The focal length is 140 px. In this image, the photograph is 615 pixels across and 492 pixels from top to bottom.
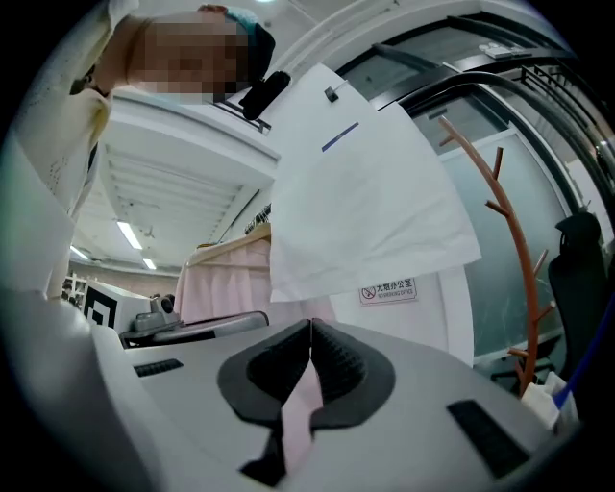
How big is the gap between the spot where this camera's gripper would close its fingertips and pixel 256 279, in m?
0.316

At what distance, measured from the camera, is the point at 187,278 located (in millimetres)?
266

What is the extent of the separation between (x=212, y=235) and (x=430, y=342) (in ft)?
11.817

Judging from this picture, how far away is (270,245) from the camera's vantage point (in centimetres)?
46.0

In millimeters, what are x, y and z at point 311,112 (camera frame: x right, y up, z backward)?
(4, 1329, -1119)

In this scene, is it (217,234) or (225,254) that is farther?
(217,234)

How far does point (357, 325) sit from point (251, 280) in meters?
0.517

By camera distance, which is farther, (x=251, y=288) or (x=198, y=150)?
(x=198, y=150)

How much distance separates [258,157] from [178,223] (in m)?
2.208

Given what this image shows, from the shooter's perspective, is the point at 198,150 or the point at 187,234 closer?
the point at 198,150

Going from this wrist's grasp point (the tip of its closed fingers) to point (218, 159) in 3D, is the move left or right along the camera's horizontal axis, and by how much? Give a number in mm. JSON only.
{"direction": "left", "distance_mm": 798}

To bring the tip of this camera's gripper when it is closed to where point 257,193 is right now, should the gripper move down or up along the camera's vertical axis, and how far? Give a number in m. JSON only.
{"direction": "up", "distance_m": 0.712}

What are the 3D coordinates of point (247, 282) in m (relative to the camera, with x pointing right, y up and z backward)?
(-0.169, -0.092, -0.362)

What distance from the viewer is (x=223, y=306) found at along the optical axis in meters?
0.298

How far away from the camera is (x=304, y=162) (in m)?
1.045

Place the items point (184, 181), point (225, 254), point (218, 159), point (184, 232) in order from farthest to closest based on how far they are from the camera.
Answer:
1. point (184, 232)
2. point (184, 181)
3. point (218, 159)
4. point (225, 254)

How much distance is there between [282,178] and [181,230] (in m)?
2.657

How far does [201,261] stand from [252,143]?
1.425 meters

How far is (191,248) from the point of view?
129.99 inches

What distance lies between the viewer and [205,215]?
7.007 feet

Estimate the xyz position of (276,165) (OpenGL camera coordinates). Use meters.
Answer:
(-0.377, 0.889, -1.416)

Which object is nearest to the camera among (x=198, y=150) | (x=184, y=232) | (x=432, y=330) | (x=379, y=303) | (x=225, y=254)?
(x=225, y=254)

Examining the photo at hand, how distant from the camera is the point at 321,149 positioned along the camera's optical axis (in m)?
0.917

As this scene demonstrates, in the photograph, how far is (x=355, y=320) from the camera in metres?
0.621

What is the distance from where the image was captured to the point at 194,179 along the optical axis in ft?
4.549

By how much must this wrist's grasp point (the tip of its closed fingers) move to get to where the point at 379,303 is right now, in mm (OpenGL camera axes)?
(293, -178, -455)

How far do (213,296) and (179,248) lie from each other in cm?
444.3
